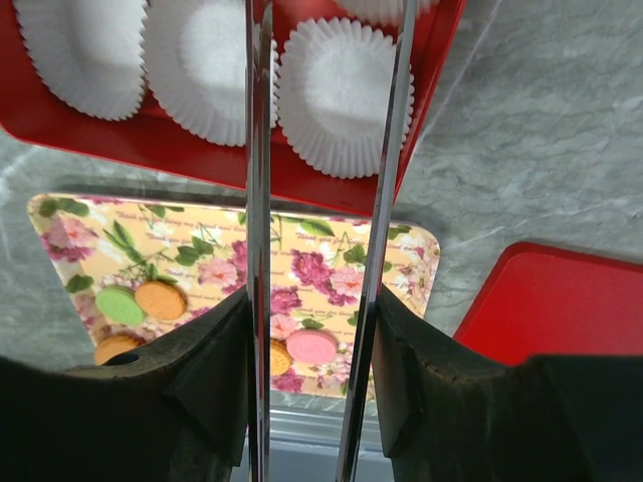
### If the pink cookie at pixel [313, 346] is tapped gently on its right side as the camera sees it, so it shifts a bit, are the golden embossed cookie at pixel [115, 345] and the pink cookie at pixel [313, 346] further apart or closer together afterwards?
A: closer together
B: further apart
A

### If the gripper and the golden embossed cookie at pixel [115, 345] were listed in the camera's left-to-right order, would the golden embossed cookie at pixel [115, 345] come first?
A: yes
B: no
A

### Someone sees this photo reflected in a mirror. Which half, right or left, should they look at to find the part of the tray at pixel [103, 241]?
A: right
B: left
A

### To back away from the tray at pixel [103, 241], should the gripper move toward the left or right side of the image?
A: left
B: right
B

